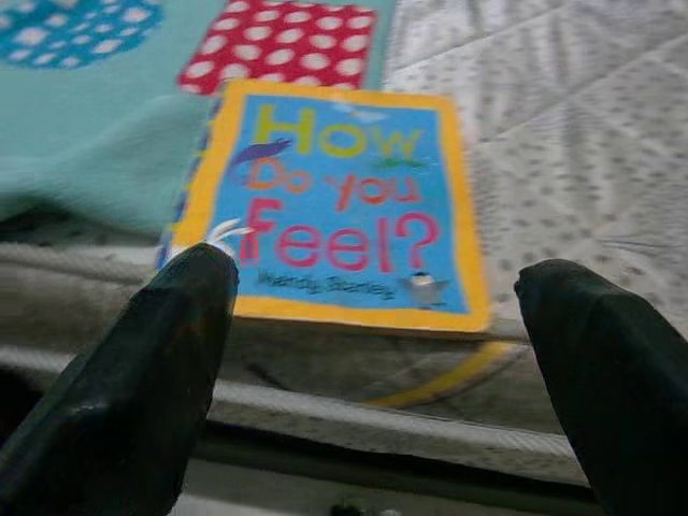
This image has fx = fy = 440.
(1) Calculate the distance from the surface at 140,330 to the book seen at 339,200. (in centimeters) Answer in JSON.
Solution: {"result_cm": 20.1}
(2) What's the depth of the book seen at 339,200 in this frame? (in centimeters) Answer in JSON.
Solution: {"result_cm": 25.8}
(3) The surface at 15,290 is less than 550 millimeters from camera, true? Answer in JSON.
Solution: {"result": true}
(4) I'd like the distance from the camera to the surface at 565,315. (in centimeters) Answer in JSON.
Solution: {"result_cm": 8.2}
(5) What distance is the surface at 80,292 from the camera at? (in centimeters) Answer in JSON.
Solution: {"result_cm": 24.2}
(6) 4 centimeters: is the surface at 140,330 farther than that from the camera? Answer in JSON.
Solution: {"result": true}
